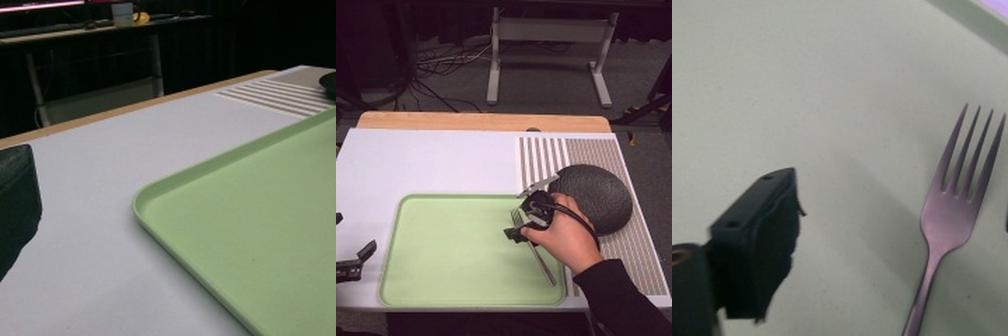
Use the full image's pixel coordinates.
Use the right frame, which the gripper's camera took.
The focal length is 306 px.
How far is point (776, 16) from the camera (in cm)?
19.4
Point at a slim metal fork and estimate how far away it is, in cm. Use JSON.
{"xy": [951, 210], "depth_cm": 14.3}
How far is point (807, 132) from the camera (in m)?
0.166
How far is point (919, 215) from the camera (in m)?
0.145
